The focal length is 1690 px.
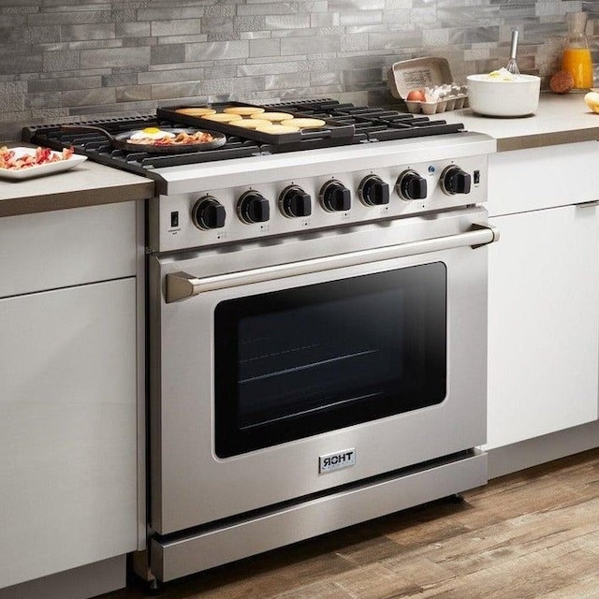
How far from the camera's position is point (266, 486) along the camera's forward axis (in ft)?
13.0

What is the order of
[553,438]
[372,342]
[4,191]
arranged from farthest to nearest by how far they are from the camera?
[553,438], [372,342], [4,191]

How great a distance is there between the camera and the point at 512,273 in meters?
4.51

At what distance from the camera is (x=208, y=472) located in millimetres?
3821

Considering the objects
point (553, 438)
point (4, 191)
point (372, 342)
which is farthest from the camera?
point (553, 438)

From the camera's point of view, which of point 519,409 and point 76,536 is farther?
point 519,409

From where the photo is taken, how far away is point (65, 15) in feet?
14.0

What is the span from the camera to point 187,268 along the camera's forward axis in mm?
3616

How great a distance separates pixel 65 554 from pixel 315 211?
0.95 meters

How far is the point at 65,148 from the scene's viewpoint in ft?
12.8

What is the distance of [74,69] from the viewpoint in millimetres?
4330

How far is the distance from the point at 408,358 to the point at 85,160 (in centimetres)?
99

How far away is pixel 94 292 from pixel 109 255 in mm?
83

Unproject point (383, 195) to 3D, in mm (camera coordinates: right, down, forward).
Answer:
(195, -243, 3919)

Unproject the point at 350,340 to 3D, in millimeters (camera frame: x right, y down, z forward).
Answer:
(124, 99, 4082)

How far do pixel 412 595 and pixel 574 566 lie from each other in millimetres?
456

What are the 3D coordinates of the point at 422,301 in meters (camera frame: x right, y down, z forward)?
(0.31, 0.01, 4.19)

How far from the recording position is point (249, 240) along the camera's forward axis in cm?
376

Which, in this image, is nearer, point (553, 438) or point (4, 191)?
point (4, 191)

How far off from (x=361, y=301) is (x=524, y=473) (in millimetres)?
1088

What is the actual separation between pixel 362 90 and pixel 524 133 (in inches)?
32.8

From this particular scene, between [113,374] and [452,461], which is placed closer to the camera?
[113,374]

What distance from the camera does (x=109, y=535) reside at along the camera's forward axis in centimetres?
376
